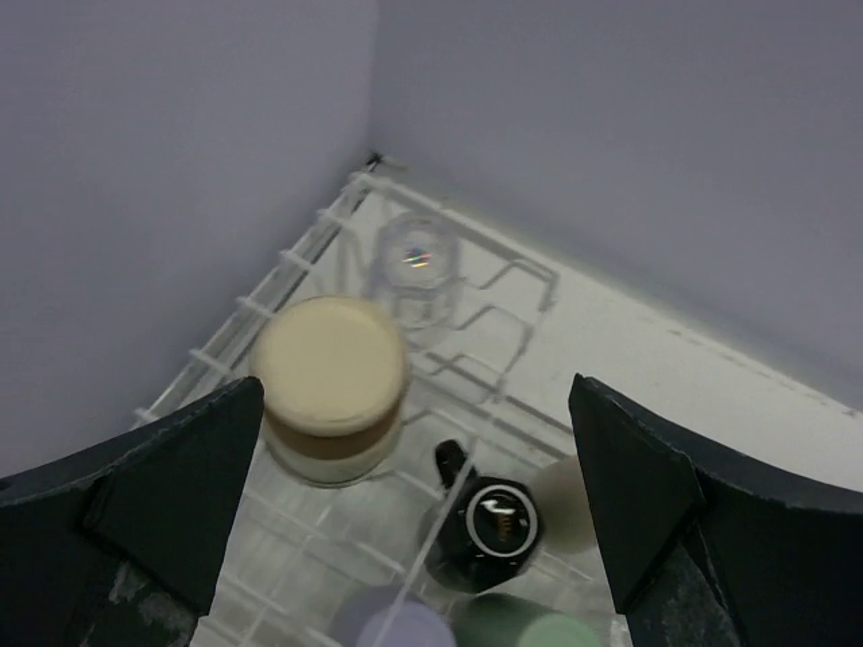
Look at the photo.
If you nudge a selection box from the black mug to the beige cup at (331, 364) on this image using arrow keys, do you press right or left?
Left.
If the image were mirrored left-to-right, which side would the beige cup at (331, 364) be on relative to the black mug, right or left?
Right.
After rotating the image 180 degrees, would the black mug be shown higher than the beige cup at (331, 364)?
Yes.
